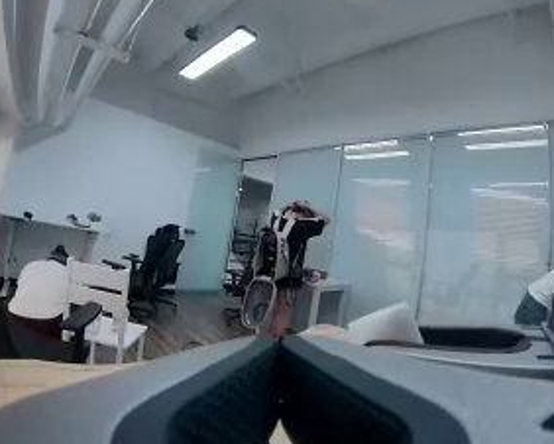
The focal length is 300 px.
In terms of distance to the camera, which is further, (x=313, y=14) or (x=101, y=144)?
(x=101, y=144)

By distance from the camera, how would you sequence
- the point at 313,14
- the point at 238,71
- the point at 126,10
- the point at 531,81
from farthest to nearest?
1. the point at 238,71
2. the point at 313,14
3. the point at 531,81
4. the point at 126,10

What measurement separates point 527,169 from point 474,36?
1.520 m

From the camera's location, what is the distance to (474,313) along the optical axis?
231.9 centimetres

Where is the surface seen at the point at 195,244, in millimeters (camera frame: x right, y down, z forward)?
(-1233, 352, 4393)

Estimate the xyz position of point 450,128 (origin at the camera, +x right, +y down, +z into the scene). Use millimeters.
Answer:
(1730, -902, 2585)

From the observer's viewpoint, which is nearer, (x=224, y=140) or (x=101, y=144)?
(x=101, y=144)

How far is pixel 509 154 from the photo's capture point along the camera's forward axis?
222.2cm

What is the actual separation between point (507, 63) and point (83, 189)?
4.807 meters

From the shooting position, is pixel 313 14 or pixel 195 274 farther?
pixel 195 274

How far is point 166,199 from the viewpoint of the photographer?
398.8 centimetres

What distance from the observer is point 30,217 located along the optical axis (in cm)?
249.2

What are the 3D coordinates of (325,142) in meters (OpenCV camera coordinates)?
(0.619, -1.019, 3.661)

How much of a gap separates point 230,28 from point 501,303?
3.922 m

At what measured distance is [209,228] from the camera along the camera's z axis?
4.567 meters

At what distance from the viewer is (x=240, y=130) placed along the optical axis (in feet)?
16.103

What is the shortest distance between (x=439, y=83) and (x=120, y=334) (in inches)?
137.36

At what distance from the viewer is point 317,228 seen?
266.8 cm

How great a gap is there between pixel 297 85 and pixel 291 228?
7.648ft

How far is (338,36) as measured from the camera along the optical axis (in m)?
2.922

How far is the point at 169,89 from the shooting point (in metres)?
3.911

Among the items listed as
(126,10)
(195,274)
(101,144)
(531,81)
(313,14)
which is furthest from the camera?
(195,274)

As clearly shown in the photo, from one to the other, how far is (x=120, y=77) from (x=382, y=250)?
3.884 m
